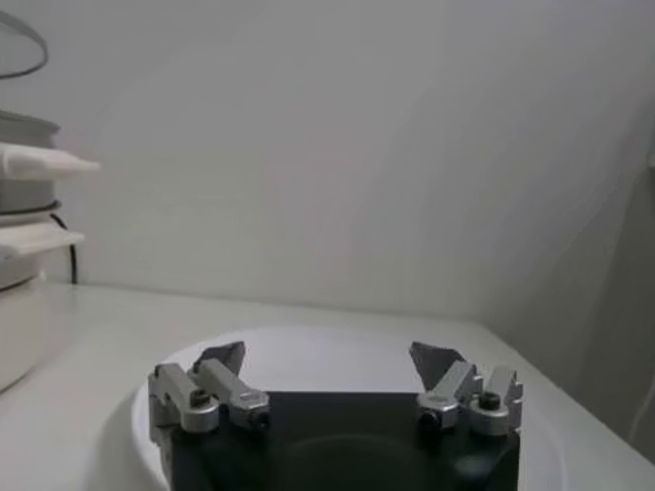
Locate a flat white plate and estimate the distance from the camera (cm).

x=318, y=340, 50.1 centimeters

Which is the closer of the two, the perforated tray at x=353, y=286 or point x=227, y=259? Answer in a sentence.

I'd need a view that shows the perforated tray, and this one doesn't.

